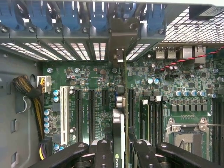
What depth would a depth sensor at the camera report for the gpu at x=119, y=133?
129 mm

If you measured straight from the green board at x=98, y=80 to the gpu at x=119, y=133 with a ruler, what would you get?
109 mm

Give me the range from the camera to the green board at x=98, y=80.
219 mm

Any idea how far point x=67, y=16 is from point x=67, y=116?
154 mm

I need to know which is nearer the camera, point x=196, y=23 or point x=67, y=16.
Point x=67, y=16

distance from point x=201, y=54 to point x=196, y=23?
84 mm

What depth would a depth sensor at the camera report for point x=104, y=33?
111 mm

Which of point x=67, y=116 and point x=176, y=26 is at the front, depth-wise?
Point x=176, y=26

